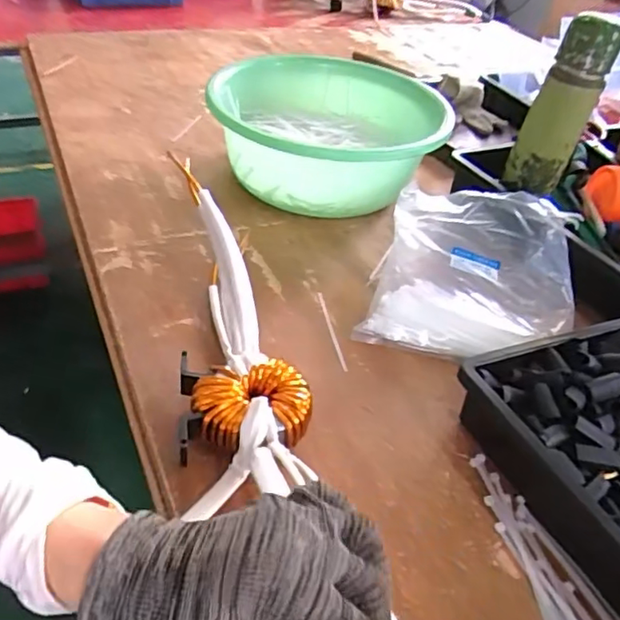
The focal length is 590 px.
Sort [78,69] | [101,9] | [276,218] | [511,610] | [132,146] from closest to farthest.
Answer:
[511,610], [276,218], [132,146], [78,69], [101,9]

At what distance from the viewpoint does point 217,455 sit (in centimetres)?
45.6

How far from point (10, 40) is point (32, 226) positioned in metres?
0.741

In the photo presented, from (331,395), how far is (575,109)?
454mm

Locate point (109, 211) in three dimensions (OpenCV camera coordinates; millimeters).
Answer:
(-251, -123, 714)

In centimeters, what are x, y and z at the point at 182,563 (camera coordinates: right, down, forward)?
(-5.1, 10.1, 22.9)

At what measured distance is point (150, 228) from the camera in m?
0.697

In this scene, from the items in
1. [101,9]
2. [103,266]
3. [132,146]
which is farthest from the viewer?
[101,9]

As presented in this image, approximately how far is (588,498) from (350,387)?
0.207 m

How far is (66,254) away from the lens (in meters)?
1.676

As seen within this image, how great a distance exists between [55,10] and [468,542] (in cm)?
147.8

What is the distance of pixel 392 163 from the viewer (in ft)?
2.247

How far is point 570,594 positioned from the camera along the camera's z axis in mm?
420

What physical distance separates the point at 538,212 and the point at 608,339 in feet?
0.633

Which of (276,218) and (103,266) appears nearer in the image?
(103,266)

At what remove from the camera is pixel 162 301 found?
0.600 metres

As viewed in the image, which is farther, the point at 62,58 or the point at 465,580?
the point at 62,58

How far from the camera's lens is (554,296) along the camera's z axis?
64.6 cm

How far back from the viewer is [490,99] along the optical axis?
1.057 m

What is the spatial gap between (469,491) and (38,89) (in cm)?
91.9

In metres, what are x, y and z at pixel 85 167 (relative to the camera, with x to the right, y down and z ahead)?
(-0.306, -0.194, 0.779)

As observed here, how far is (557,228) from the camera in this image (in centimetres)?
67.2

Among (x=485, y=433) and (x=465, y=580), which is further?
(x=485, y=433)
